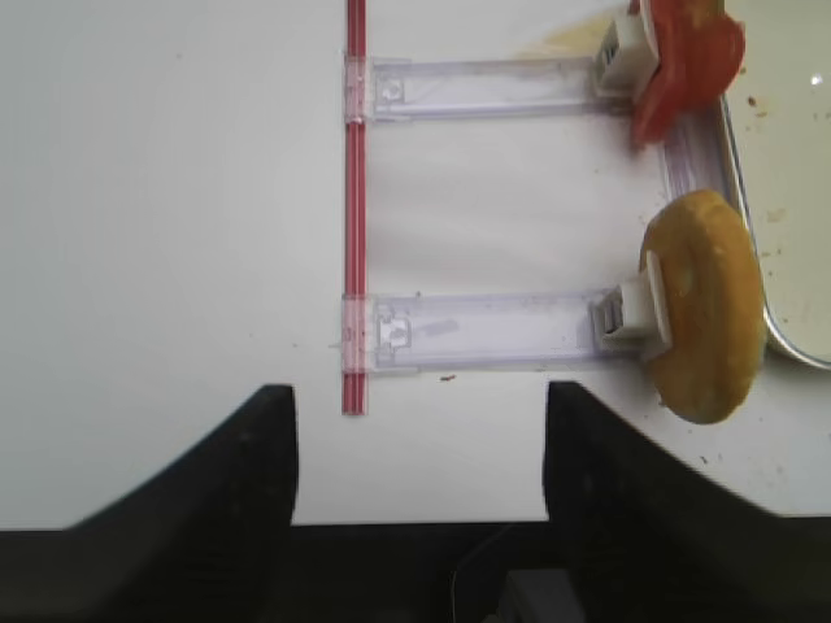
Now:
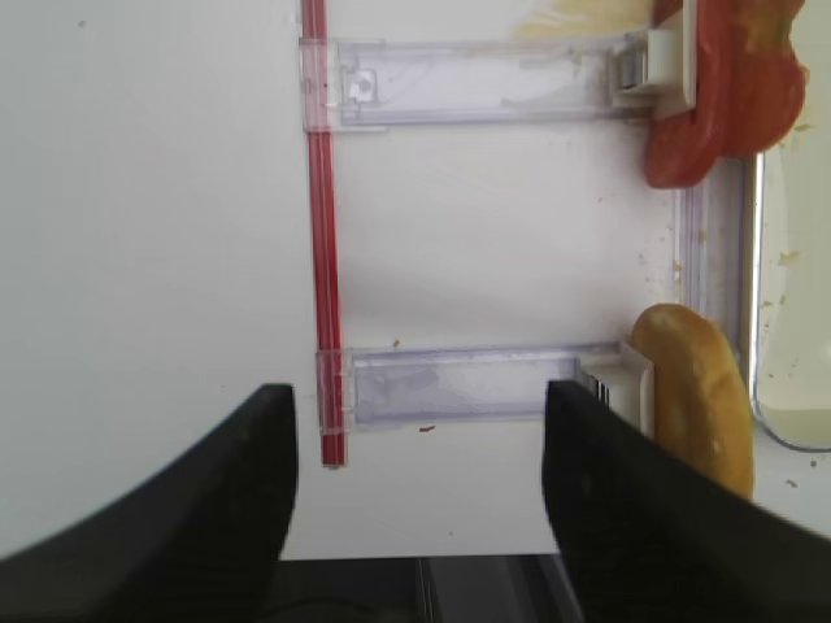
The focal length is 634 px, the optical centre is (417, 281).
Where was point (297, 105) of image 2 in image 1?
[341, 105]
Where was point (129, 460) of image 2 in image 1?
[151, 406]
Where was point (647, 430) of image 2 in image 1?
[659, 312]
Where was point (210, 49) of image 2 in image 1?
[277, 69]
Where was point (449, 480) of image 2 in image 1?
[471, 433]
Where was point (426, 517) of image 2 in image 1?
[447, 474]
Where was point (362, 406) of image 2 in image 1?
[384, 351]
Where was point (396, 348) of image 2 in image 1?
[418, 298]
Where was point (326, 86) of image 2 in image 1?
[363, 89]
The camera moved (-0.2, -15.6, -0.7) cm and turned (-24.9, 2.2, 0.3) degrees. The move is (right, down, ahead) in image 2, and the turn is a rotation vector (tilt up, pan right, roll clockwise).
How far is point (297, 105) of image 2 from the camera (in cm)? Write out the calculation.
In image 1: (341, 105)
Lens distortion: small
Corrected for the turn = (341, 105) rotated by (24.9, -2.2, -0.3) degrees = (290, -261)
Parallax in y = -261 - 105 = -366 px
Pixels from centre = -261 - 281 = -542 px
Depth = (focal length * move down - pixels from centre * move ahead) / parallax = (634 * (-15.6) - (-542) * (-0.7)) / (-366) = (-9890.4 - 379.4) / (-366) = -10269.8 / (-366) = 28.1 cm
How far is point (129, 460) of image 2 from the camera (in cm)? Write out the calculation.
In image 1: (151, 406)
Lens distortion: small
Corrected for the turn = (151, 406) rotated by (24.9, -2.2, -0.3) degrees = (119, 127)
Parallax in y = 127 - 460 = -333 px
Pixels from centre = 127 - 281 = -154 px
Depth = (focal length * move down - pixels from centre * move ahead) / parallax = (634 * (-15.6) - (-154) * (-0.7)) / (-333) = (-9890.4 - 107.8) / (-333) = -9998.2 / (-333) = 30.0 cm
